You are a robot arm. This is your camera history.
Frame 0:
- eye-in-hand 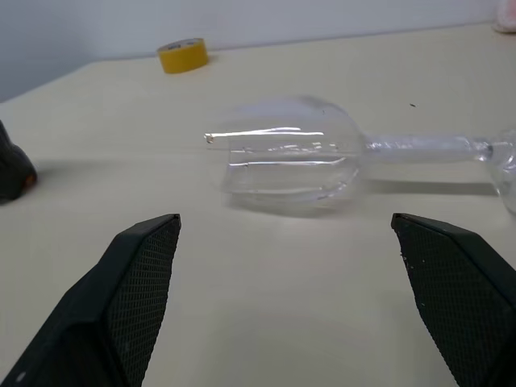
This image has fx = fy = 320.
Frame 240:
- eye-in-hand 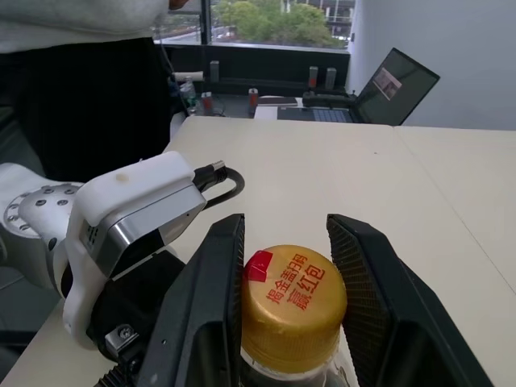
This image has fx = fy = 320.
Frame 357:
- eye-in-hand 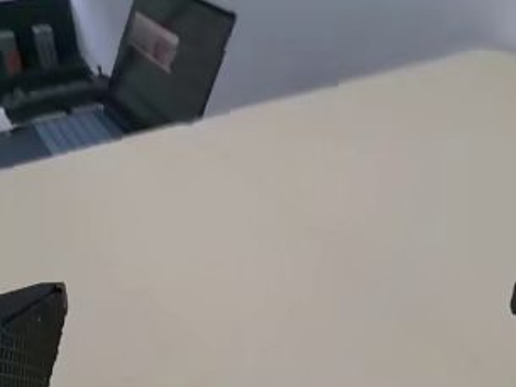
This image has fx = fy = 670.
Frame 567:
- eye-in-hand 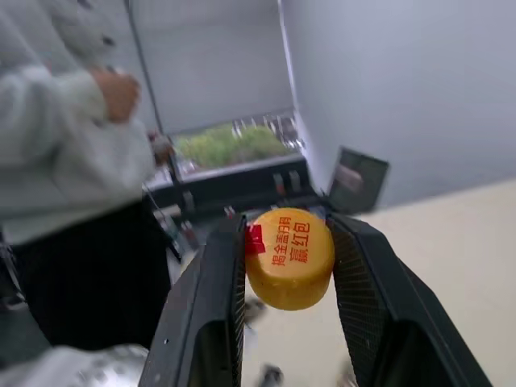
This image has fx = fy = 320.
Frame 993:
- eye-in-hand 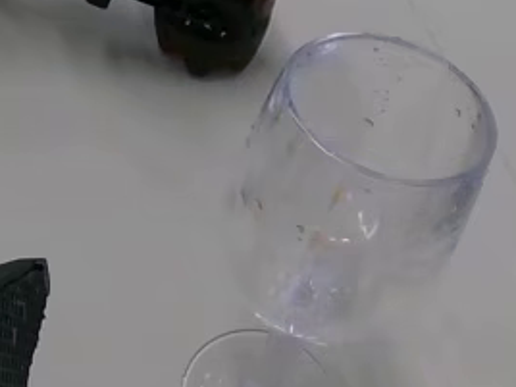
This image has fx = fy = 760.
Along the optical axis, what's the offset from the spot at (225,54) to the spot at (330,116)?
-21.4 cm

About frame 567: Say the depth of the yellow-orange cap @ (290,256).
8.9 cm

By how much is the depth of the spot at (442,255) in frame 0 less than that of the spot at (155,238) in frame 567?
75.1 cm

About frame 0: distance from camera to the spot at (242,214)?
22.3 cm

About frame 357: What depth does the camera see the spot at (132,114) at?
98.6 cm

